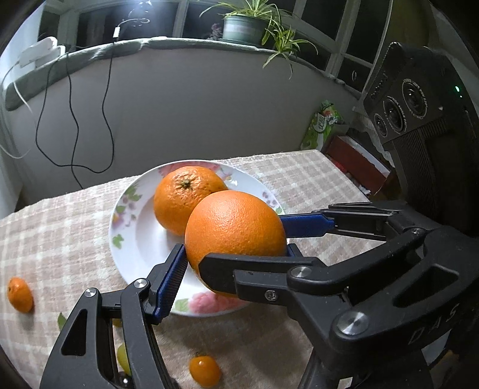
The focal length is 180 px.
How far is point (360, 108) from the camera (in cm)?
82.1
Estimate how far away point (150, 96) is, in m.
0.391
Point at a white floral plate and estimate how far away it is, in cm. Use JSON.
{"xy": [140, 243], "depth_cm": 15.5}
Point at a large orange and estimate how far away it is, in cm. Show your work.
Location: (187, 185)
Endpoints: (158, 221), (209, 169)
Apparent span = √((209 − 158)² + (221 − 169)²) = 73 px
Actual span ≈ 6.9 cm
Depth = focal length × actual span / apparent span = 180 × 6.9 / 73 = 17.0 cm
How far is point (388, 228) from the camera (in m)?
0.084
